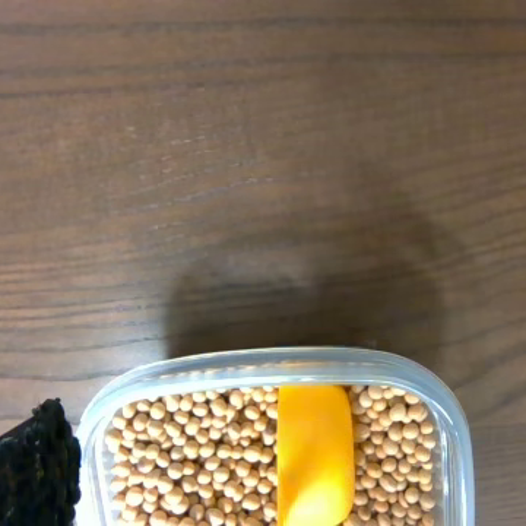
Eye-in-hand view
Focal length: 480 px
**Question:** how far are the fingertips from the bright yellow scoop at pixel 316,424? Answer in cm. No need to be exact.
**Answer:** Around 10 cm to the bright yellow scoop at pixel 316,424.

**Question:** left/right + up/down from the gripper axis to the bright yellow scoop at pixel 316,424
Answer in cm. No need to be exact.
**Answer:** The sideways and vertical offset from the gripper's axis to the bright yellow scoop at pixel 316,424 is 1 cm to the right and 7 cm down.

